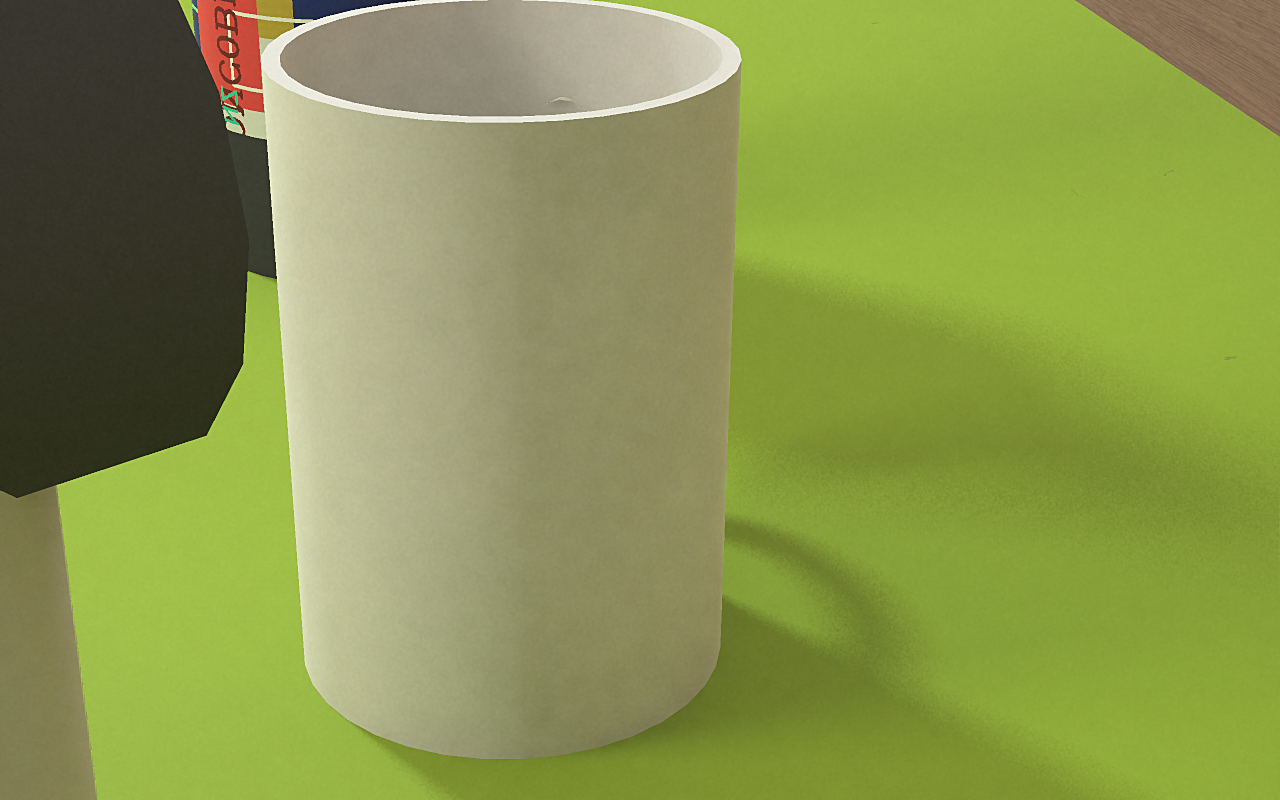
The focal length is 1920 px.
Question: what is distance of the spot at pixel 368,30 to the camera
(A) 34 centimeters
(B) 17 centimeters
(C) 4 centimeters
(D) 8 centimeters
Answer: A

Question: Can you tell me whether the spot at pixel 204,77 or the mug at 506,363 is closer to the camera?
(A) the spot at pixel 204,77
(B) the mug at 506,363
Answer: A

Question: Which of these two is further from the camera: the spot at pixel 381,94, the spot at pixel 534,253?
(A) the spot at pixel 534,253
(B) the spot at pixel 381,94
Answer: B

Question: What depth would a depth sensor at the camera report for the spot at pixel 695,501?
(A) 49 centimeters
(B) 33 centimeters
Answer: B

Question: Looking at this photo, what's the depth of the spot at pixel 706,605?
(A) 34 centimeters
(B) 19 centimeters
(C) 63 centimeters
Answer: A

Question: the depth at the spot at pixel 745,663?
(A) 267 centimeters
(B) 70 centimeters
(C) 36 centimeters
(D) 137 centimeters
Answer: C

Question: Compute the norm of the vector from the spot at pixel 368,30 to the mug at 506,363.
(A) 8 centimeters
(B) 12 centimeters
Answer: A

